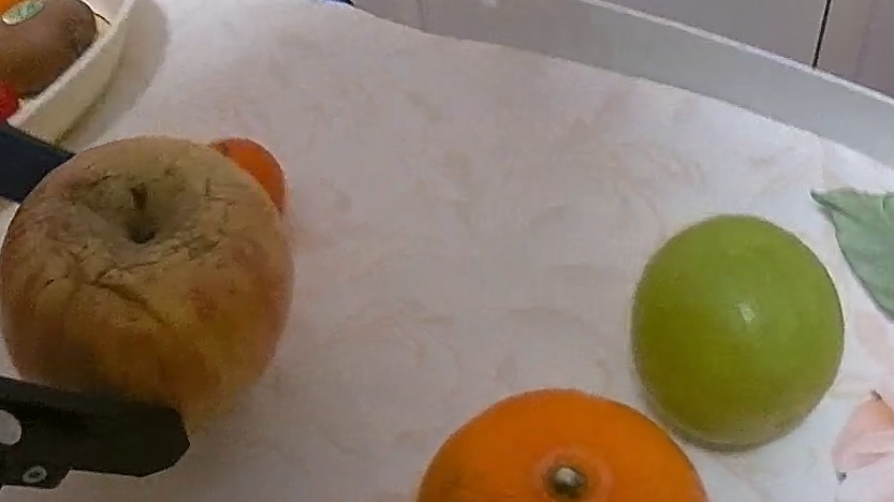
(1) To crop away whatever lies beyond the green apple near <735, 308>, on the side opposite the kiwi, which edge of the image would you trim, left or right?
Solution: right
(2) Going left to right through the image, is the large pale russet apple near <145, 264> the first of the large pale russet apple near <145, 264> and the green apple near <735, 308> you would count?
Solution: yes
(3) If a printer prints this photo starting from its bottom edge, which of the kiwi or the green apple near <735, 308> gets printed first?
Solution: the green apple
